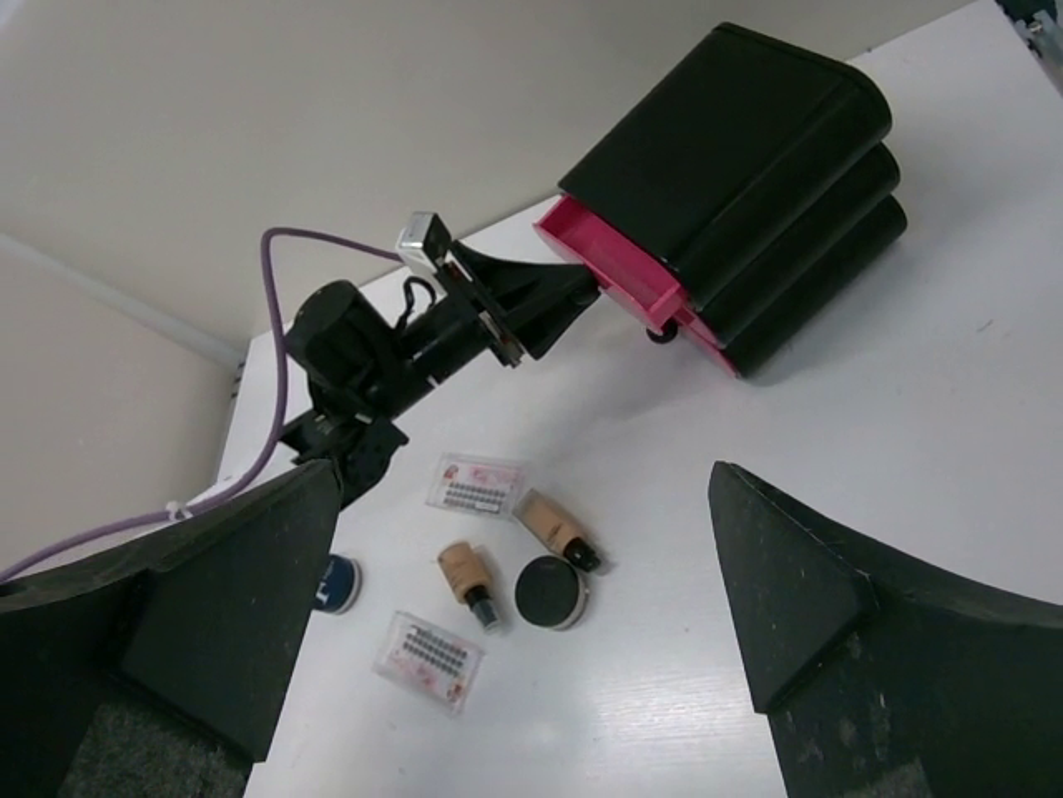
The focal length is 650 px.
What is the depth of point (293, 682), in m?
0.718
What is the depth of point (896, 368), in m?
0.531
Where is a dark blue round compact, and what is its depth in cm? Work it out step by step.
Location: (336, 584)
Edges: (330, 614), (349, 559)
Size in pixels = sqrt((349 - 330)**2 + (614 - 559)**2) = 58 px
Real size ~ 6.1 cm
Depth = focal length * real size / size in pixels = 650 * 6.1 / 58 = 68.4 cm
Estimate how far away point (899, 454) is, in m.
0.501
